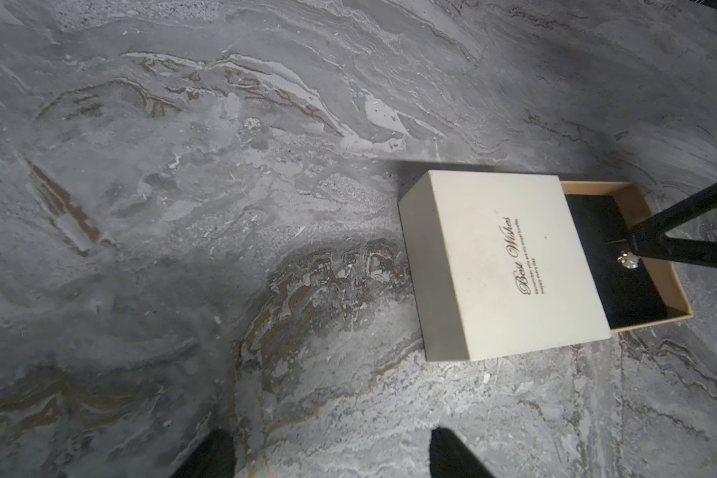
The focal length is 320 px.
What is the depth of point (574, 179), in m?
0.251
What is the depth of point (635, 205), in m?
0.215
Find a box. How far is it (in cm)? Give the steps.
Location: (509, 293)
Edges: (531, 174), (559, 345)
Apparent span = √((559 - 531)² + (345 - 174)²) = 173 px
Actual span ≈ 9.1 cm
Depth = focal length · actual span / apparent span = 320 · 9.1 / 173 = 16.8 cm
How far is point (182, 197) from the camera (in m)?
0.163
